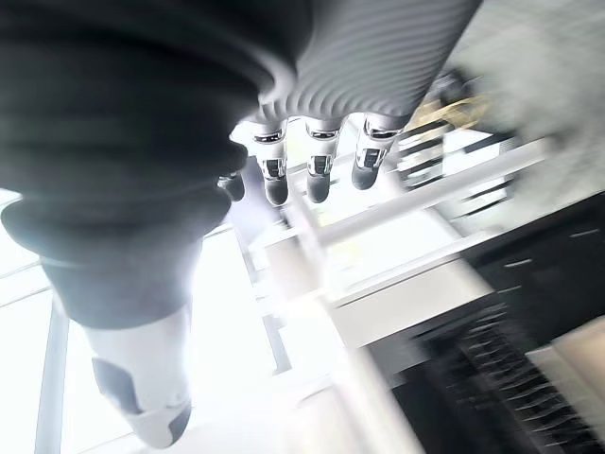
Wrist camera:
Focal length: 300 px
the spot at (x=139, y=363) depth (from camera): 6.5 cm
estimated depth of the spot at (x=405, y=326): 59.3 cm
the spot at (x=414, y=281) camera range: 64.6 cm
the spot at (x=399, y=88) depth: 7.6 cm
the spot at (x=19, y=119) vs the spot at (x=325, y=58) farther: the spot at (x=325, y=58)
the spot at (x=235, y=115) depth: 5.3 cm
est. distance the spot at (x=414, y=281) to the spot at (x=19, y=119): 69.0 cm
